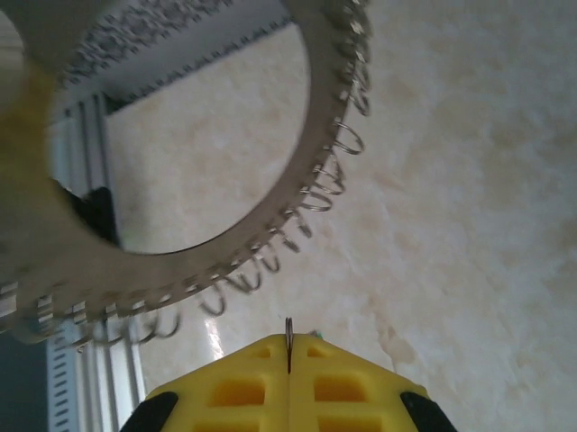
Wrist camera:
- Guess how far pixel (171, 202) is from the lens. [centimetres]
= 50.2
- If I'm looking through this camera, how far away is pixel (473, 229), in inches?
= 15.1
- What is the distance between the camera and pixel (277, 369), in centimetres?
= 7.2
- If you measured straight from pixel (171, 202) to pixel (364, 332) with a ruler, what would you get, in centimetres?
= 31.3
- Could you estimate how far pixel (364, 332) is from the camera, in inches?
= 14.5
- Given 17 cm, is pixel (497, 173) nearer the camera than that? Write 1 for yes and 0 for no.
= 0
